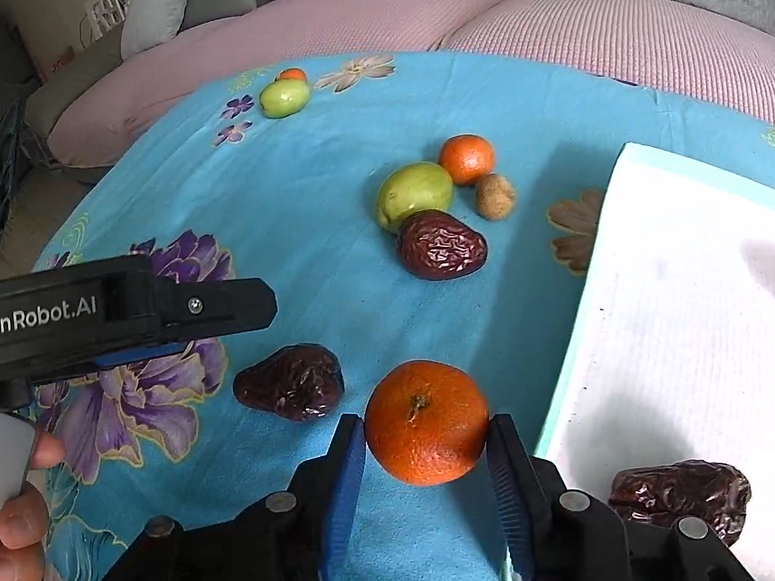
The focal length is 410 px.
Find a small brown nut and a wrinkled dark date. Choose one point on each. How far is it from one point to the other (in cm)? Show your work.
Small brown nut: pixel (494, 195), depth ≈ 21.4 cm
Wrinkled dark date: pixel (291, 382), depth ≈ 16.3 cm
Difference across the image ≈ 13.3 cm
Depth difference = 21.4 - 16.3 = 5.1 cm
Total distance = √(difference across the image² + depth difference²) = √(13.3² + 5.1²) = 14.2 cm
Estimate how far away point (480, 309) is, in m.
0.194
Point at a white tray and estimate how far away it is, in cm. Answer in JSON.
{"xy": [748, 368], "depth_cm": 14.7}
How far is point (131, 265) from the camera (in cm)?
7.6
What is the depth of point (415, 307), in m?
0.200
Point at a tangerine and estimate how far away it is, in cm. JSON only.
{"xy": [427, 420], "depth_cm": 10.9}
